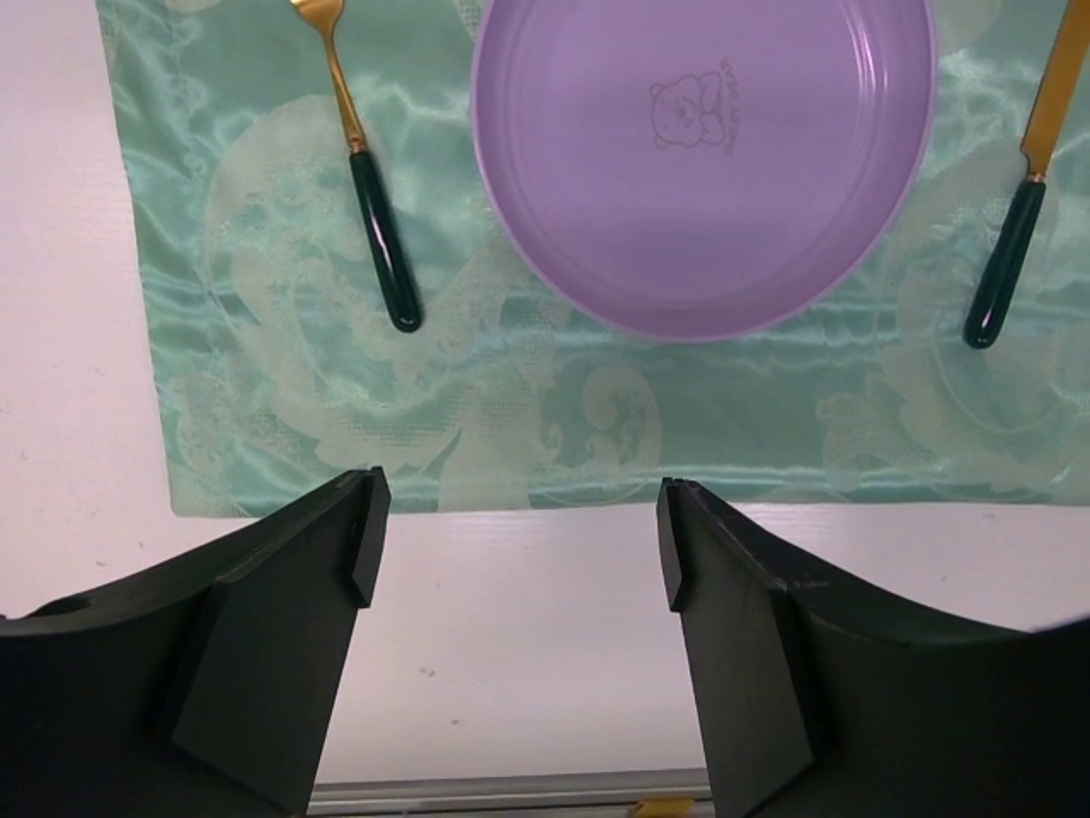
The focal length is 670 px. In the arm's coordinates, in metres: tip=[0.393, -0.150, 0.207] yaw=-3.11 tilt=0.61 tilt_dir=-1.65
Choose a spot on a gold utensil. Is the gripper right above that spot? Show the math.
Gold utensil: pixel (990, 307)
Where the gripper would land: (507, 345)
Error right in the image: about 0.242 m
Error up in the image: about 0.018 m
Image right, in the arm's axes = (cos(yaw), sin(yaw)) = (cos(-3.11), sin(-3.11)) = (-1.000, -0.032)
Image up, in the arm's axes = (-sin(yaw), cos(yaw)) = (0.032, -1.000)
Move = error right * image right + error up * image up = 0.242 * (-1.000, -0.032) + 0.018 * (0.032, -1.000) = (-0.241, -0.026) m
Goal = tip + move = (0.393, -0.150) + (-0.241, -0.026) = (0.152, -0.176) m
Distance to move = sqrt((-0.241)^2 + (-0.026)^2) = 0.242 m
Lined up (within 0.02 m)? 0.242 >= 0.02, so no
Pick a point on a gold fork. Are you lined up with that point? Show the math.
Gold fork: pixel (377, 203)
Where the gripper would land: (507, 345)
Error right in the image: about -0.058 m
Error up in the image: about 0.066 m
Image right, in the arm's axes = (cos(yaw), sin(yaw)) = (cos(-3.11), sin(-3.11)) = (-1.000, -0.032)
Image up, in the arm's axes = (-sin(yaw), cos(yaw)) = (0.032, -1.000)
Move = error right * image right + error up * image up = -0.058 * (-1.000, -0.032) + 0.066 * (0.032, -1.000) = (0.060, -0.064) m
Goal = tip + move = (0.393, -0.150) + (0.060, -0.064) = (0.453, -0.214) m
Distance to move = sqrt(0.060^2 + (-0.064)^2) = 0.088 m
Lined up (within 0.02 m)? 0.088 >= 0.02, so no
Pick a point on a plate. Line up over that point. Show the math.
Plate: pixel (694, 161)
Where the gripper would land: (507, 345)
Error right in the image: about 0.086 m
Error up in the image: about 0.085 m
Image right, in the arm's axes = (cos(yaw), sin(yaw)) = (cos(-3.11), sin(-3.11)) = (-1.000, -0.032)
Image up, in the arm's axes = (-sin(yaw), cos(yaw)) = (0.032, -1.000)
Move = error right * image right + error up * image up = 0.086 * (-1.000, -0.032) + 0.085 * (0.032, -1.000) = (-0.083, -0.088) m
Goal = tip + move = (0.393, -0.150) + (-0.083, -0.088) = (0.310, -0.238) m
Distance to move = sqrt((-0.083)^2 + (-0.088)^2) = 0.121 m
Lined up before the move (within 0.02 m)? 0.121 >= 0.02, so no
